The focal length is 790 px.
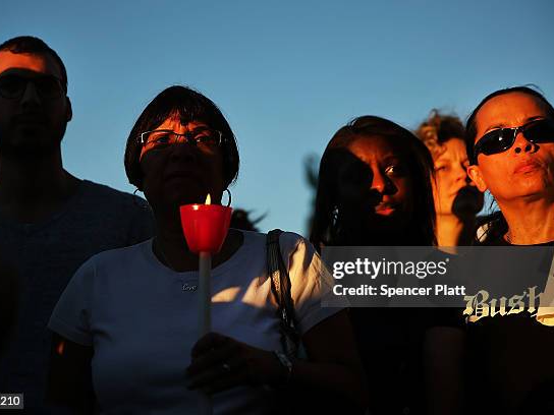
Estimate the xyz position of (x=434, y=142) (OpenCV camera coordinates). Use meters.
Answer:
(1.11, -0.46, 5.58)

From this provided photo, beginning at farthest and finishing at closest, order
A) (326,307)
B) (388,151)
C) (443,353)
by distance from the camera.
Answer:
1. (388,151)
2. (443,353)
3. (326,307)

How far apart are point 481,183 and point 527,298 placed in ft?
1.86

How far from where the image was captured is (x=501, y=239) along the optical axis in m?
3.43

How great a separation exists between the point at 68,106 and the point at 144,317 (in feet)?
6.16

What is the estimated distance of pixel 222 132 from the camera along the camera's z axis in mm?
3032

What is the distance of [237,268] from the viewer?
273 centimetres

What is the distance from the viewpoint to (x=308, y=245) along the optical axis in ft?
9.04

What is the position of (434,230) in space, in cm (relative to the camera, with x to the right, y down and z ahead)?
(76, 11, 381)

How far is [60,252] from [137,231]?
378 millimetres

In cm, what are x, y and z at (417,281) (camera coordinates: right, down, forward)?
(61, 32, 347)

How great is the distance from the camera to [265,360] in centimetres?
232

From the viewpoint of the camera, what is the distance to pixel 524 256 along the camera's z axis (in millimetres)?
3264

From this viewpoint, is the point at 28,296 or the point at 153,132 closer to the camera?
the point at 153,132

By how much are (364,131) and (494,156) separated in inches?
31.2

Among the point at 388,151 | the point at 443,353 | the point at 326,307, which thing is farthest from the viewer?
the point at 388,151

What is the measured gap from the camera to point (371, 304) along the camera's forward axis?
344cm

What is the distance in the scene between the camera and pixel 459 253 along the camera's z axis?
364cm

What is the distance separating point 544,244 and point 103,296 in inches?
69.4

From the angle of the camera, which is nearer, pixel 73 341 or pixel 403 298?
pixel 73 341

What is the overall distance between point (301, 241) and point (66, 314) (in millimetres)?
882

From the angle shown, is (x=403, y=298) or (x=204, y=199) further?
(x=403, y=298)

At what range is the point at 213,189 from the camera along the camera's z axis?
2942 millimetres
